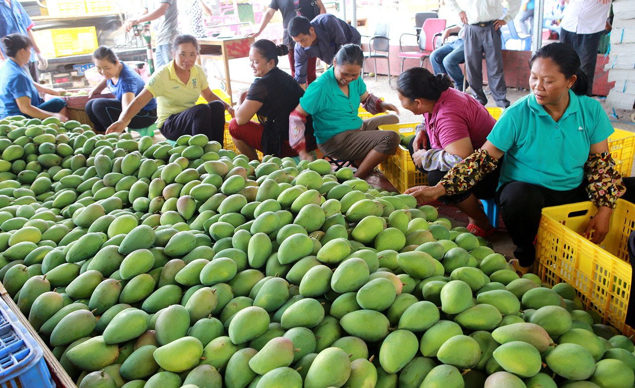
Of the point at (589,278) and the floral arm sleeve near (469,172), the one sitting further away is the floral arm sleeve near (469,172).
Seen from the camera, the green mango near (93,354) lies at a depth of 4.3 feet.
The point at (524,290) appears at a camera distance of 4.8 feet.
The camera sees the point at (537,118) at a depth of 6.6 feet.
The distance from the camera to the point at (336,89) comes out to 9.3 feet.
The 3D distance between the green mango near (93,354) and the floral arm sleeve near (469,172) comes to 4.5 feet.
